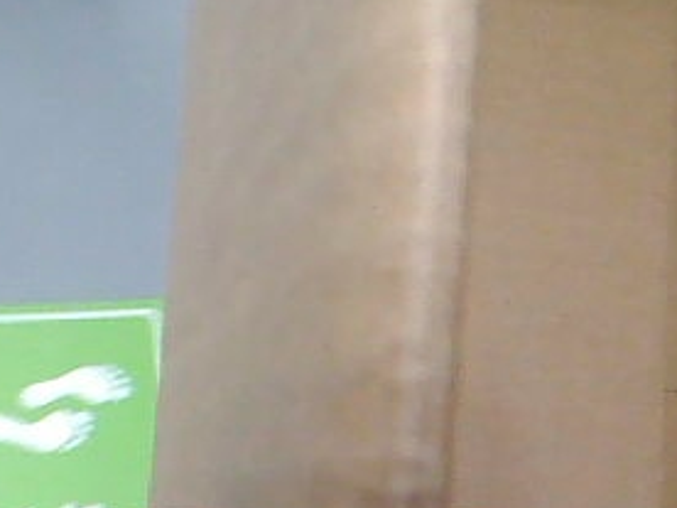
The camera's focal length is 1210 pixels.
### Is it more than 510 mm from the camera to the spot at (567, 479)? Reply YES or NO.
NO

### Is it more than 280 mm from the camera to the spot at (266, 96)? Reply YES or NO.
NO

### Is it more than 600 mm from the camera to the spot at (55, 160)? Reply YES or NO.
YES

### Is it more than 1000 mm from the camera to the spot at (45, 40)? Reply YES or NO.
YES

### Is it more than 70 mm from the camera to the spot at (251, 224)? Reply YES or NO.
YES

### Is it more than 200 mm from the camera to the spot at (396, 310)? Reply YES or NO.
NO

